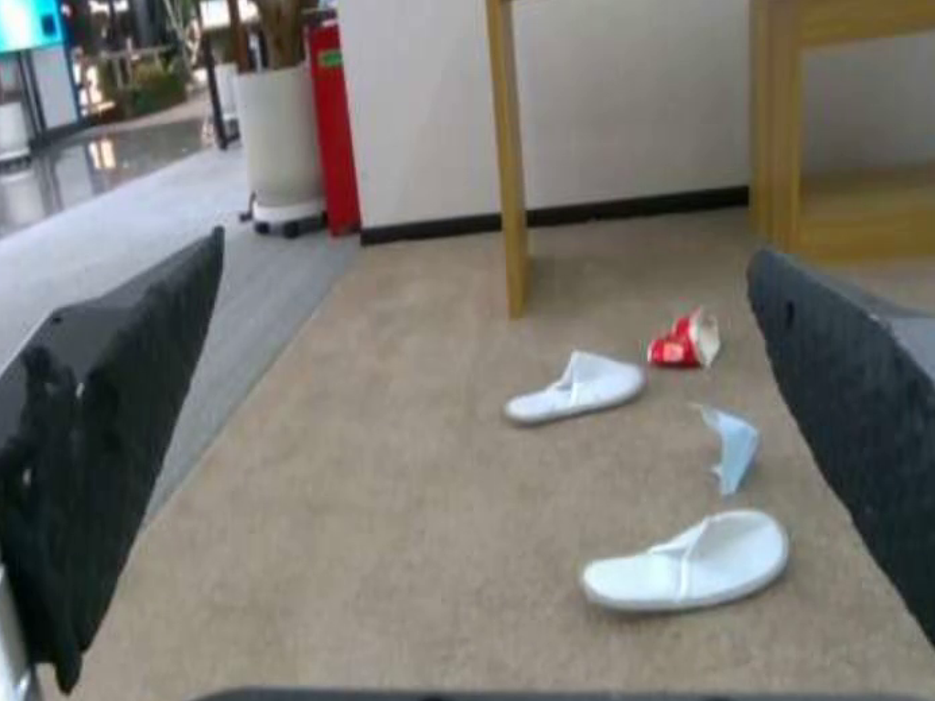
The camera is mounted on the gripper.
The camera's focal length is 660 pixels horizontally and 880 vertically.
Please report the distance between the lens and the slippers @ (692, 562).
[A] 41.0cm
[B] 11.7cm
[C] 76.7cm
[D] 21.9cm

[C] 76.7cm

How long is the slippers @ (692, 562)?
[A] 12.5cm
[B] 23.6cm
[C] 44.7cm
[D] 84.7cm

[B] 23.6cm

